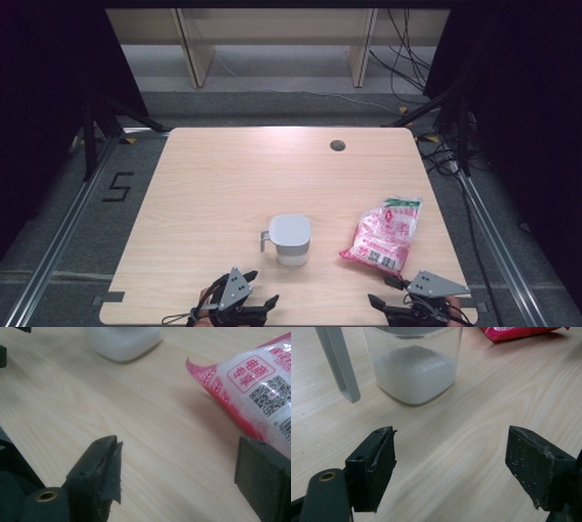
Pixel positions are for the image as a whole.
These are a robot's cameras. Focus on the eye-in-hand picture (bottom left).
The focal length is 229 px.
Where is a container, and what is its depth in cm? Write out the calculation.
Location: (124, 332)
Opposite edges: (87, 335), (161, 335)
Size in pixels = 161 − 87 = 74 px
Physical size ≈ 7.9 cm
Distance from the camera = focal length × physical size / size in pixels = 229 × 7.9 / 74 = 24.4 cm
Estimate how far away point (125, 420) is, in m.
0.20
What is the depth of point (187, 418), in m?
0.19
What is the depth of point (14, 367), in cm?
27.0
